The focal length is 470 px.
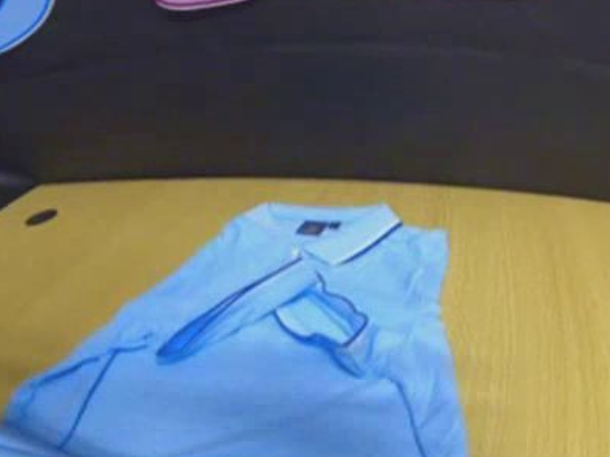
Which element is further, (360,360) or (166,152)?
(166,152)

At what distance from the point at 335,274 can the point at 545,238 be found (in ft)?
0.840

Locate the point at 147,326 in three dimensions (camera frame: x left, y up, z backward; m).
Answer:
(0.141, -0.095, -0.393)

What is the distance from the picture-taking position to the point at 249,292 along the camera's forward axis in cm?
41.2

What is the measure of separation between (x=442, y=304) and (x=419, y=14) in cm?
33.8

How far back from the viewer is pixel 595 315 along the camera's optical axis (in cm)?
36.6

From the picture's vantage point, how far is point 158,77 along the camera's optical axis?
1.860 feet

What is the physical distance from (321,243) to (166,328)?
0.634ft

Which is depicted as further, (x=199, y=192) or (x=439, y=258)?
(x=199, y=192)

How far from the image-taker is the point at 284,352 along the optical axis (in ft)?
1.160

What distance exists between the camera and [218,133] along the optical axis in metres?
0.630

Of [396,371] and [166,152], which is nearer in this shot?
[396,371]

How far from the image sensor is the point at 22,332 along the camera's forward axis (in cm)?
41.8

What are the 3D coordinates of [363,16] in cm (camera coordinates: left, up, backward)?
(-6.4, 26.5, -44.2)

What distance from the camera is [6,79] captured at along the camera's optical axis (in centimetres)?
59.3

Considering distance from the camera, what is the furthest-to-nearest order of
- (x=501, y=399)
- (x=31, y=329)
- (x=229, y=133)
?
(x=229, y=133)
(x=31, y=329)
(x=501, y=399)

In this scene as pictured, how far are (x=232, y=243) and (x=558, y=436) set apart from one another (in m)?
0.388

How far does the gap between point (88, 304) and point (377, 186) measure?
399 millimetres

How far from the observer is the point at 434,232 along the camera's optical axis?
505 millimetres

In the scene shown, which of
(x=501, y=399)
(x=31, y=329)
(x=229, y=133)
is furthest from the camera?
(x=229, y=133)

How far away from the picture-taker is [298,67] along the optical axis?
521 mm

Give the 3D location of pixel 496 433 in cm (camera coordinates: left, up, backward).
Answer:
(-13.5, -15.0, -27.0)

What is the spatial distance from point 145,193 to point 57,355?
355 mm
